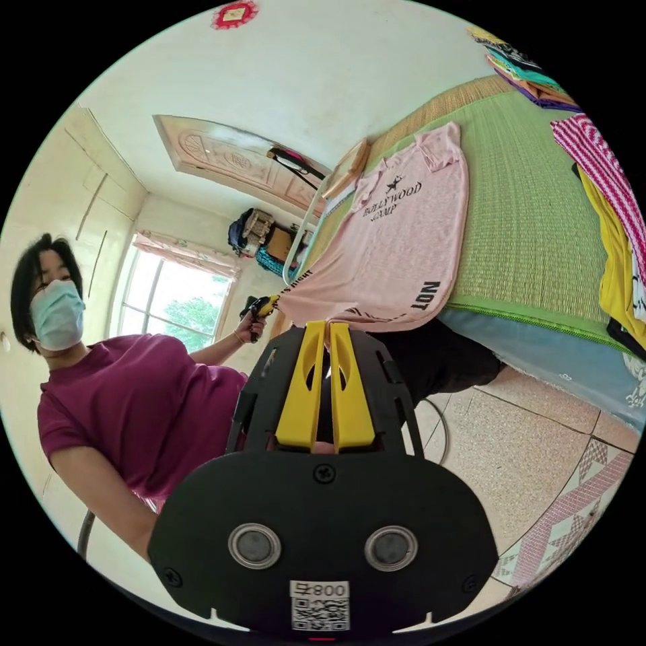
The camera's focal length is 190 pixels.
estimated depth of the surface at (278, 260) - 2577 millimetres.
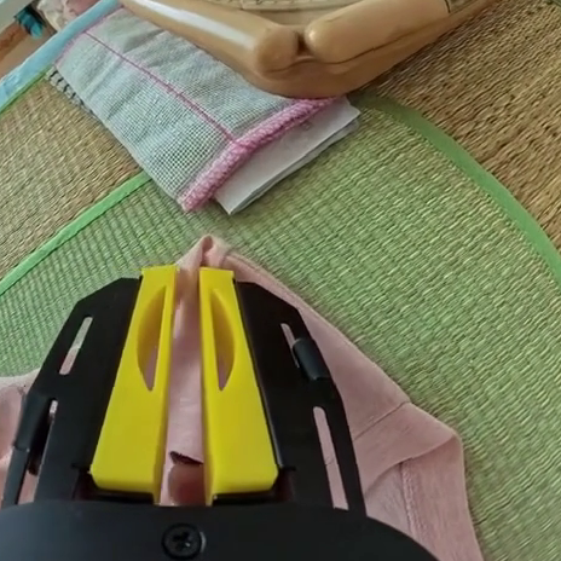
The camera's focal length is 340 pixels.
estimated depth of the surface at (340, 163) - 226 millimetres.
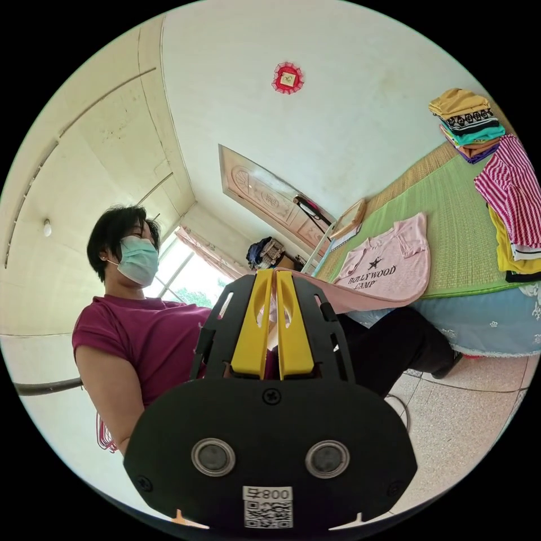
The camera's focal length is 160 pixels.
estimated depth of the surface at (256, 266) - 3001 millimetres.
